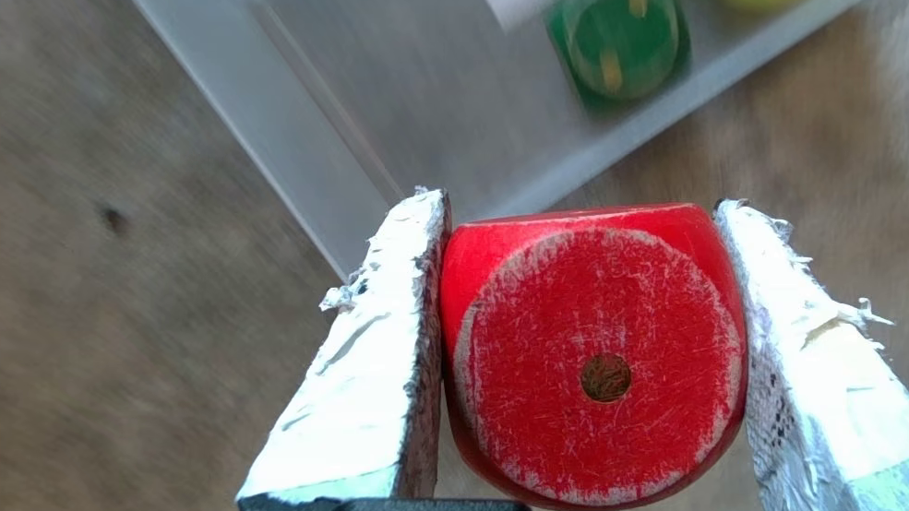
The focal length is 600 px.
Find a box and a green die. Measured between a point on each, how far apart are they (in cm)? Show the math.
Box: at (310, 102), depth ≈ 31.0 cm
Green die: at (620, 39), depth ≈ 25.3 cm
Gap across the image ≈ 15.4 cm
Depth gap = 31.0 − 25.3 = 5.7 cm
Distance = √(gap across the image² + depth gap²) = √(15.4² + 5.7²) = 16.4 cm
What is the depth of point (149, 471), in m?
0.346
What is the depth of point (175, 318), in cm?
33.2
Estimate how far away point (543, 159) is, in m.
0.309
